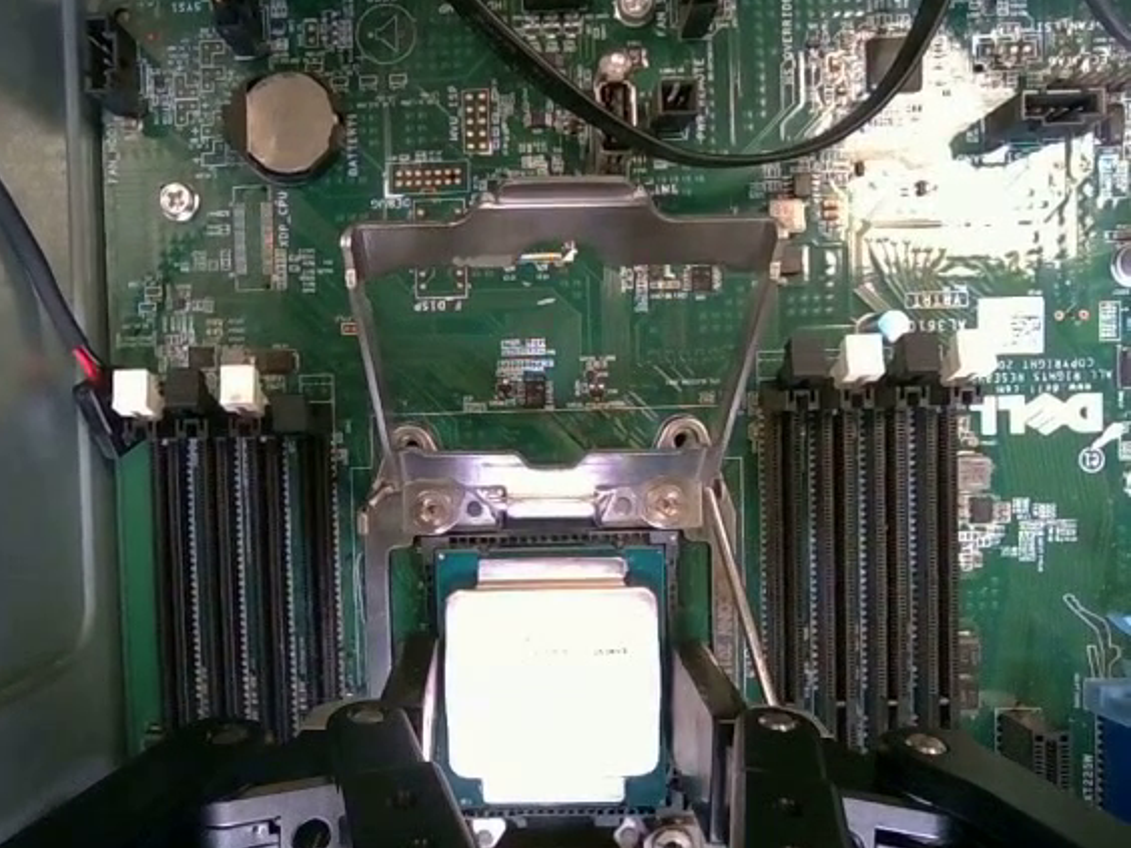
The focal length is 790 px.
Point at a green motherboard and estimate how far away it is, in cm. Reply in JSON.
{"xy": [937, 219], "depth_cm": 16.0}
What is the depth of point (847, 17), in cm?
15.9
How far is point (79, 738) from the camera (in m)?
0.158
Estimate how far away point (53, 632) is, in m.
0.150
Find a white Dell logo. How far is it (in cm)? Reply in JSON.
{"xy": [1079, 411], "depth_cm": 16.0}
